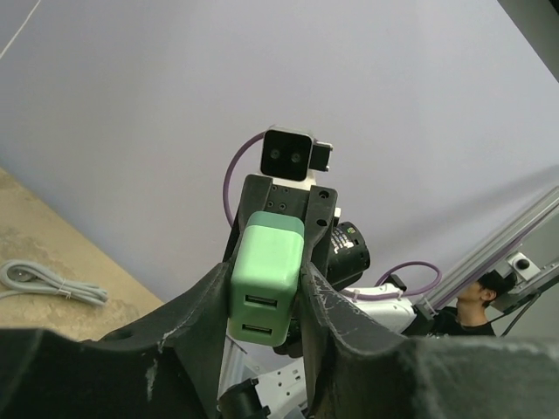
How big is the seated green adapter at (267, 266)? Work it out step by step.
Actual span: about 5.6 cm
Edge pixels: (253, 342), (277, 214)
Span in the image = sqrt((277 - 253)^2 + (342 - 214)^2) = 130 px
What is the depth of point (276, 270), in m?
0.130
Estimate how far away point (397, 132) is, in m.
0.721
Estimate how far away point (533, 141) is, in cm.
71.9
